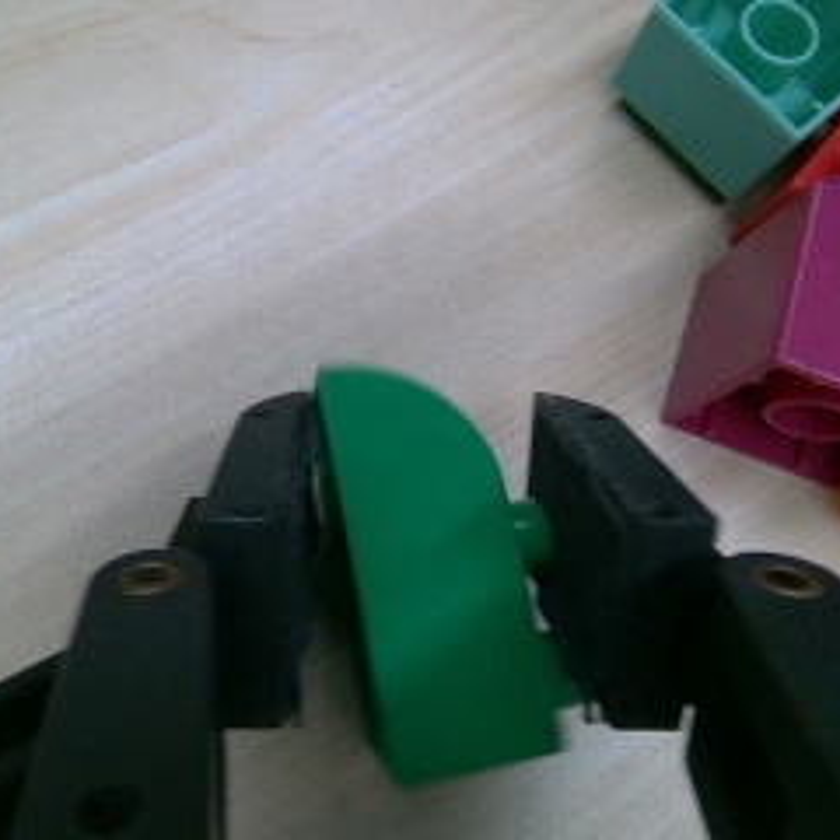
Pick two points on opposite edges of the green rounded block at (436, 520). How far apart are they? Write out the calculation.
Real size ≈ 4.4 cm
Opposite edges: (407, 383), (488, 767)
Size in pixels = sqrt((488 - 407)^2 + (767 - 383)^2) = 392 px
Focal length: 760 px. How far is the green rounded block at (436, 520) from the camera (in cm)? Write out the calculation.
Distance = focal length * real size / size in pixels = 760 * 4.4 / 392 = 8.5 cm
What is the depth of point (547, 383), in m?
0.126
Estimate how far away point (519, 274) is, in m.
0.131
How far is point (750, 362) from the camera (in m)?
0.100
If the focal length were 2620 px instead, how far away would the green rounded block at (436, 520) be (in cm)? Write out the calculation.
Distance = focal length * real size / size in pixels = 2620 * 4.4 / 392 = 29.4 cm
